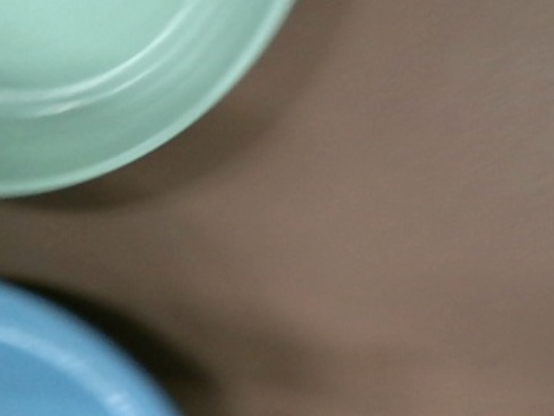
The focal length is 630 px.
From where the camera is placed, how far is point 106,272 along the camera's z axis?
224 millimetres

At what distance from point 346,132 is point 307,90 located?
0.062 ft

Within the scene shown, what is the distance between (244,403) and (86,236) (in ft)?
0.264

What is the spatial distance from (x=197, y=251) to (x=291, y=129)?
0.053m

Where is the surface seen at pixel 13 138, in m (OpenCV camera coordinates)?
(-0.077, -0.020, 0.197)

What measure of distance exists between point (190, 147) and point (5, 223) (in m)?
0.069

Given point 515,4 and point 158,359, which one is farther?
point 158,359

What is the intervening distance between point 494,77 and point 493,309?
79 millimetres

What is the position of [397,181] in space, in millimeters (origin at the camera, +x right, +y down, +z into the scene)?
(41, -9, 209)

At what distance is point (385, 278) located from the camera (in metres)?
0.214

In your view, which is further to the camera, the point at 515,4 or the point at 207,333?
the point at 207,333

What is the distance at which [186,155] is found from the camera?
0.709ft

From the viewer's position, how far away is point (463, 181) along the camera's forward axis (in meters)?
0.207

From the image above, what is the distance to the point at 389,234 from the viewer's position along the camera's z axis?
0.696 ft

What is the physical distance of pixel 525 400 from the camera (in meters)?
0.214

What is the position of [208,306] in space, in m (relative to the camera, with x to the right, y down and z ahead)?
(-0.023, 0.034, 0.222)

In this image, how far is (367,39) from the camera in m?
0.205

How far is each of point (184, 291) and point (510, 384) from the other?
0.394ft

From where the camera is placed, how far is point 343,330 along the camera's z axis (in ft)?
0.717

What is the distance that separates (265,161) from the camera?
0.700 ft
